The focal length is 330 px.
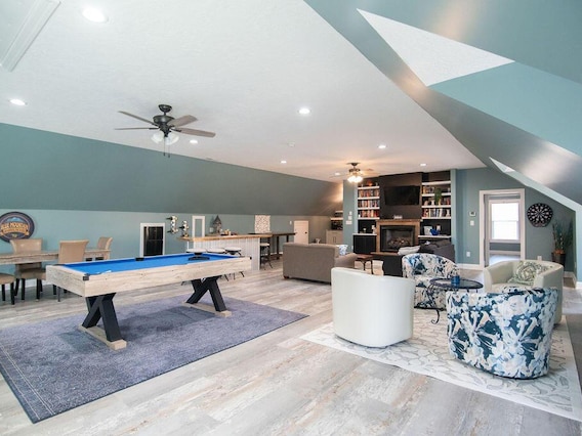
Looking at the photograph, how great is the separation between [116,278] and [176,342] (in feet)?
3.05

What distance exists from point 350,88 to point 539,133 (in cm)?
208

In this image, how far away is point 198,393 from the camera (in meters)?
2.48

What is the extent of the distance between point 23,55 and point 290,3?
7.80 ft

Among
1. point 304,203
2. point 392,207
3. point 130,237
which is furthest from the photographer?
point 304,203

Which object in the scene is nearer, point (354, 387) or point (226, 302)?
point (354, 387)

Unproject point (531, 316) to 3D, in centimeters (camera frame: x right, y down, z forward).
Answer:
(190, 78, 264)

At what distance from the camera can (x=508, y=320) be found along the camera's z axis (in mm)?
2675

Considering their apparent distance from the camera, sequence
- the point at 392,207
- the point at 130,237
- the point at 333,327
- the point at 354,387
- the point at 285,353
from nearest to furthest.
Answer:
the point at 354,387 → the point at 285,353 → the point at 333,327 → the point at 130,237 → the point at 392,207

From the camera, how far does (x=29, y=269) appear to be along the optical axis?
5448 millimetres

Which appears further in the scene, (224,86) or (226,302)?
(226,302)

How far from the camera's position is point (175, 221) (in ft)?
27.6

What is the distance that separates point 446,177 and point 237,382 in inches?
331

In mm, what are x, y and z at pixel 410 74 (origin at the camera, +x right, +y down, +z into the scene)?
(828, -1000, 2300)

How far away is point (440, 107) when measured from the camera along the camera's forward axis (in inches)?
117

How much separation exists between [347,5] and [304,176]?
8490 mm

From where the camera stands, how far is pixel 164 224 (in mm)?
8311

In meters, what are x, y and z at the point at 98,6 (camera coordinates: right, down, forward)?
(-1.24, -1.37, 2.12)

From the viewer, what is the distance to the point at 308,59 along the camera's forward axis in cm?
286

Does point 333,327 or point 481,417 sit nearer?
point 481,417

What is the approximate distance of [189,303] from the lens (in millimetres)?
4887

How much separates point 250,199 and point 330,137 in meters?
4.74

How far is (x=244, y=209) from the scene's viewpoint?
33.1ft
